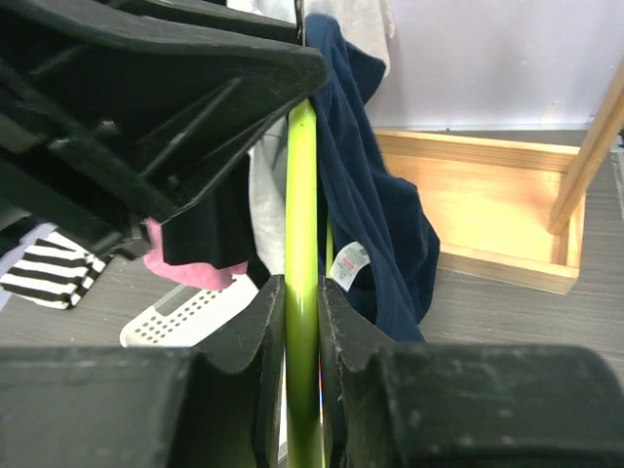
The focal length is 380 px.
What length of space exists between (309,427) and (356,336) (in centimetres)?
4.7

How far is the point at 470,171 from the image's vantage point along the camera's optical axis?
2.227 ft

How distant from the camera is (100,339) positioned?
68.4 centimetres

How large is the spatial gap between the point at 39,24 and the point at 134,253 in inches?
2.81

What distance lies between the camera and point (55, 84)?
0.09 m

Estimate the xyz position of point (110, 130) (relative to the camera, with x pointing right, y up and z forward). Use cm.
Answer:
(-5.8, 3.2, 11.2)

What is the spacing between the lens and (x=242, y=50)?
4.66 inches

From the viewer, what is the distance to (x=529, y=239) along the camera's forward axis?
584 mm

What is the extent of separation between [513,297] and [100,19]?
588mm

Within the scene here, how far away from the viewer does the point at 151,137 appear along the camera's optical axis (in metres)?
0.12

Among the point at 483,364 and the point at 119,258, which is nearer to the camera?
the point at 483,364

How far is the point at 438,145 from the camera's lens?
686 mm

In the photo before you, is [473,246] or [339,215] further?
[473,246]

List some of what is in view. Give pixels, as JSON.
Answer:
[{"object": "lime-green plastic hanger", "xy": [302, 195]}, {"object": "white neck label", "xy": [348, 263]}]

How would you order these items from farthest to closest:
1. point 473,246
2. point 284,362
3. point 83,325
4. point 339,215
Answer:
1. point 83,325
2. point 473,246
3. point 339,215
4. point 284,362

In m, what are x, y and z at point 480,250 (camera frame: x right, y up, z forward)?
(0.247, -0.017, 0.544)

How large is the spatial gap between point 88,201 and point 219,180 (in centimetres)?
4.7

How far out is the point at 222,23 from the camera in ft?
0.44
